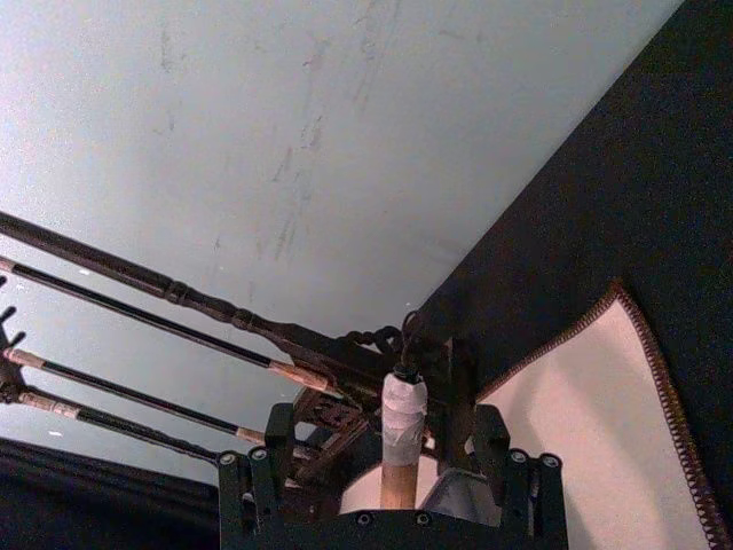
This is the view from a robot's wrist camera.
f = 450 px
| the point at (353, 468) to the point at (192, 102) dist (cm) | 38.2 |
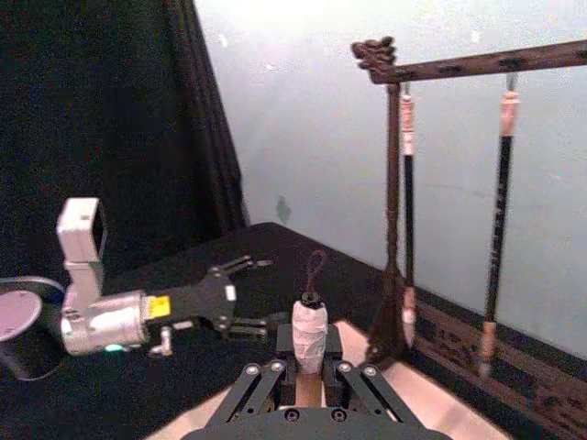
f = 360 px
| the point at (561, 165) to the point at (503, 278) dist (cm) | 16.4 |
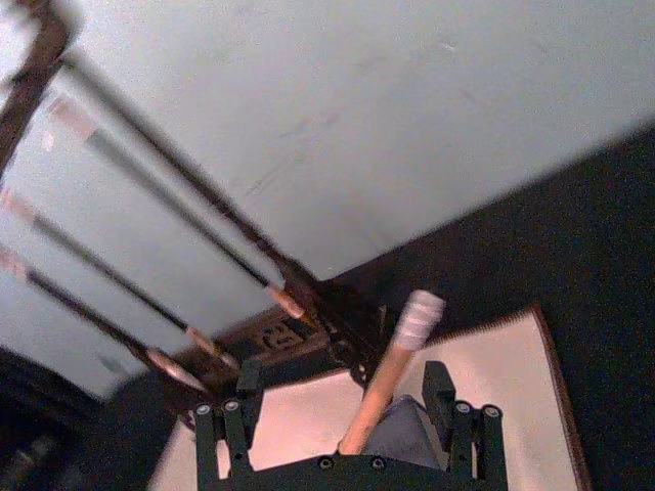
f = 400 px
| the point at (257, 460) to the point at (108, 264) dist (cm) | 39.9 |
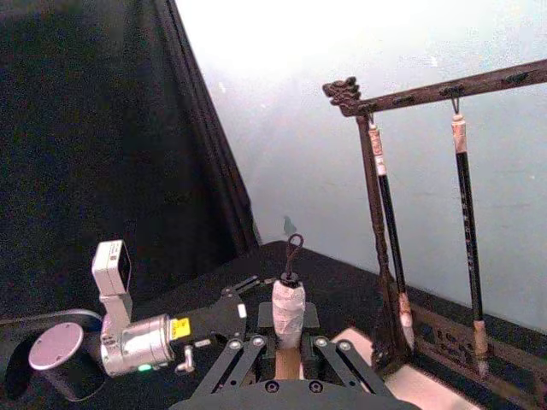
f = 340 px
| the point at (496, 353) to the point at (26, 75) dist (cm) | 100.3 |
